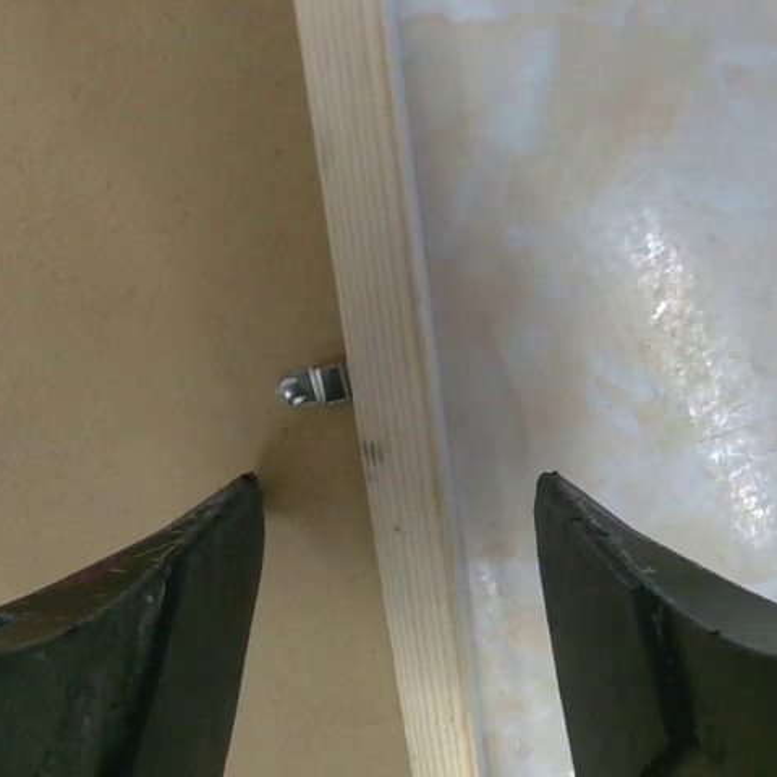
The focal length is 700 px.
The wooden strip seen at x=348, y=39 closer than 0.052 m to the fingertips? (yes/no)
No

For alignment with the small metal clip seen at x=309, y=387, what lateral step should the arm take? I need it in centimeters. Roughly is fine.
left 2

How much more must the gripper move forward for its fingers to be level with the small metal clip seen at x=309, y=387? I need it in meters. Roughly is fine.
0.02

